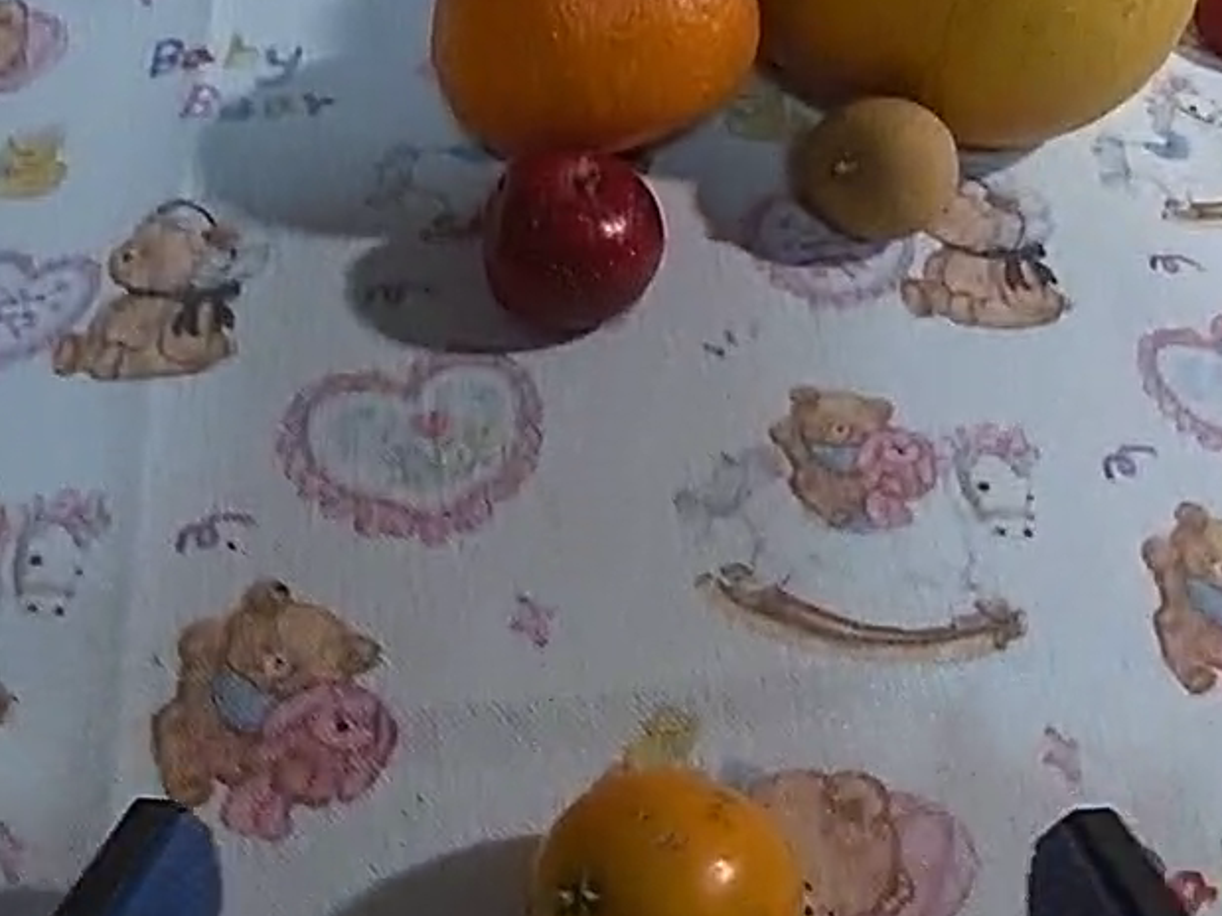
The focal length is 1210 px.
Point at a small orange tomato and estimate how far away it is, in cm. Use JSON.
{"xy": [662, 901], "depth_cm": 10.9}
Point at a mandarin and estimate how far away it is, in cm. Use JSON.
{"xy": [591, 18], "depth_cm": 16.3}
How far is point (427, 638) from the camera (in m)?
0.149
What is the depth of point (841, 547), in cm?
16.0
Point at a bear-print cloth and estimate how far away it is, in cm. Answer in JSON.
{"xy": [423, 557], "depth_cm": 15.6}
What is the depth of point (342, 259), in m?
0.184
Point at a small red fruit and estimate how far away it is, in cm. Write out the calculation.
Position in the image: (571, 243)
Endpoints: (575, 151), (575, 334)
Apparent span = 334 - 151 = 183 px
Physical span ≈ 2.6 cm
Distance = focal length × physical span / apparent span = 1210 × 2.6 / 183 = 17.2 cm
